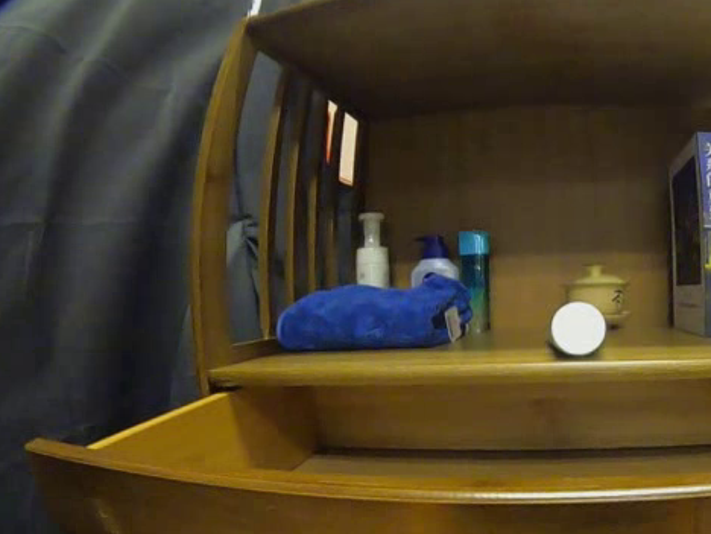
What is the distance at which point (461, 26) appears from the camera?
509 millimetres

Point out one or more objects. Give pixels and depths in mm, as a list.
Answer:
- countertop stand small bottles (429,262): 681 mm
- little lidded pot (599,289): 547 mm
- folded blue cloth (376,315): 511 mm

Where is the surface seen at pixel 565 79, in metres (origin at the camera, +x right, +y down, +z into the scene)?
(0.259, -0.319, 0.607)

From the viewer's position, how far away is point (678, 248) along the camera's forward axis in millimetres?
532

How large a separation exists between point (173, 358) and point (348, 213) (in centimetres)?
52.3

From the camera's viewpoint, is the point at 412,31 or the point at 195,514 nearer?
the point at 195,514

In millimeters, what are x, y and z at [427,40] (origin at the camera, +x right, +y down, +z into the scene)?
(53, -325, 548)

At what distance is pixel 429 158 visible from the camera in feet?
2.52

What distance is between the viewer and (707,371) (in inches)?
10.42

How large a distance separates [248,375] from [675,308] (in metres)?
0.53

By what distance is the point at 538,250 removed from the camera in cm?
68.5

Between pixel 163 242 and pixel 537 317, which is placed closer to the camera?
pixel 537 317

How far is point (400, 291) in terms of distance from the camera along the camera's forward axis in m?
0.55

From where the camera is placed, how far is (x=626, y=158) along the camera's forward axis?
25.40 inches

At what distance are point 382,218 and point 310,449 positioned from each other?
0.39 m

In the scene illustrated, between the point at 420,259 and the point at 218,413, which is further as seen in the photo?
the point at 420,259

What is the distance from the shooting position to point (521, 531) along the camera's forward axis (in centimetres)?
12.5

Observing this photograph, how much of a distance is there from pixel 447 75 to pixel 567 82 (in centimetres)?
16.8
